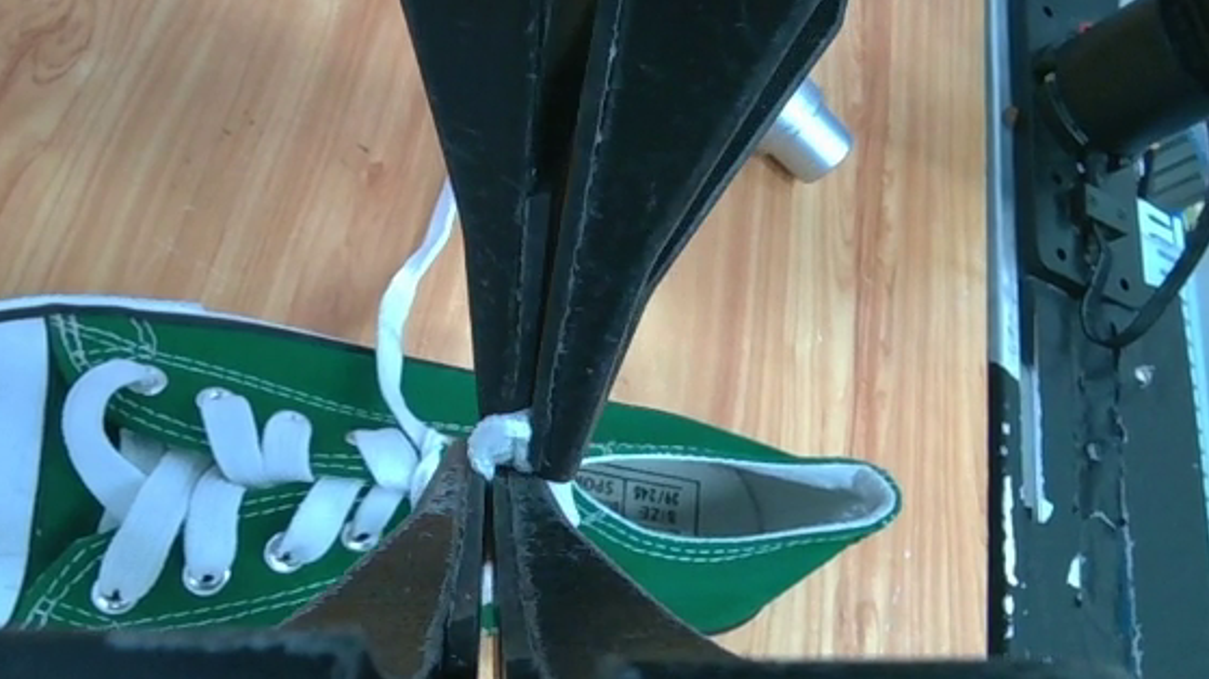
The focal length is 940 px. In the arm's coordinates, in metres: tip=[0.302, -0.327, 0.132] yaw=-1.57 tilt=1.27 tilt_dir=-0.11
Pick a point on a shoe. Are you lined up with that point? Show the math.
Shoe: pixel (89, 461)
Where the gripper would land, going straight down: (490, 460)
Gap right in the image ≈ -0.064 m
Gap up in the image ≈ 0.010 m
Image right, in the arm's axes = (cos(yaw), sin(yaw)) = (cos(-1.57), sin(-1.57)) = (0.001, -1.000)
Image up, in the arm's axes = (-sin(yaw), cos(yaw)) = (1.000, 0.001)
Move = gap right × image right + gap up × image up = -0.064 × (0.001, -1.000) + 0.010 × (1.000, 0.001) = (0.010, 0.064) m
Target = tip + move = (0.302, -0.327) + (0.010, 0.064) = (0.312, -0.263) m
Length of the move = √(0.010² + 0.064²) = 0.065 m
Lined up (within 0.02 m)? 0.065 ≥ 0.02, so no
